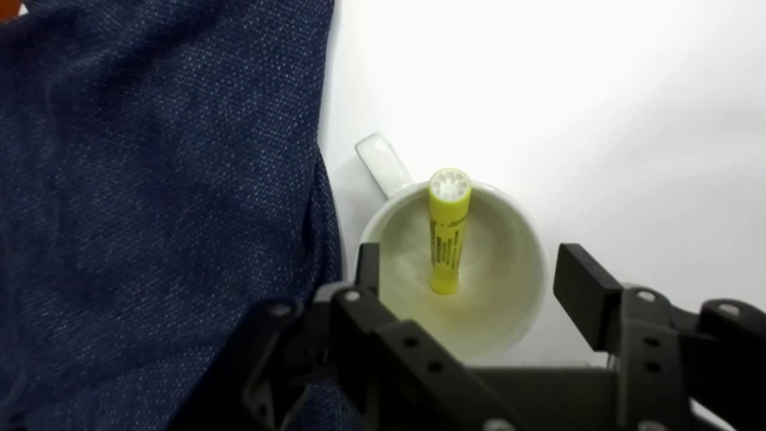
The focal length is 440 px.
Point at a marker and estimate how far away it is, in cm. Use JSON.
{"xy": [447, 239], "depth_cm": 21.4}
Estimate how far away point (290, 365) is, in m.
0.112
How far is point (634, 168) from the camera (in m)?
0.277
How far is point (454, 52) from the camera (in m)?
0.274
